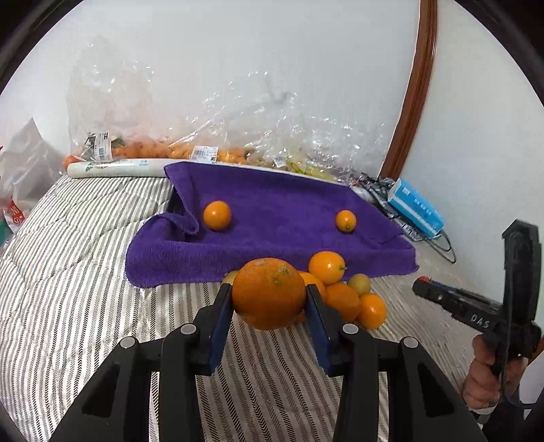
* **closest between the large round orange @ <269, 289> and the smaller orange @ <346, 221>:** The large round orange.
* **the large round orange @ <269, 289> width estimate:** 4 centimetres.
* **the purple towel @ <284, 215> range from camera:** 31 centimetres.
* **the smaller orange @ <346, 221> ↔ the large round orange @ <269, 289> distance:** 23 centimetres.
